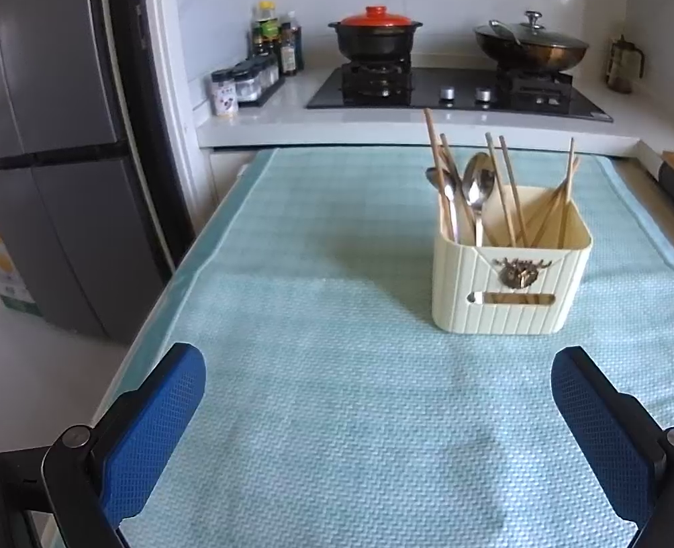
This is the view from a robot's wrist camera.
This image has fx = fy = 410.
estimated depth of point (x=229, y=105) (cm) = 90.9
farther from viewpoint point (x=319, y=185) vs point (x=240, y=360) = point (x=319, y=185)
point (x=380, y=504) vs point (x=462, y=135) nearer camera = point (x=380, y=504)
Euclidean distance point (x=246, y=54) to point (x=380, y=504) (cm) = 121.4
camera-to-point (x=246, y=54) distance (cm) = 111.5
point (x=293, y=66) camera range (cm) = 119.8
